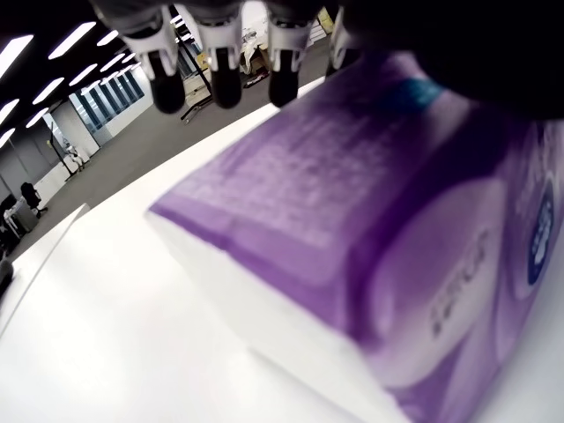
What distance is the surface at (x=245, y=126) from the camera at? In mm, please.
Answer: 410
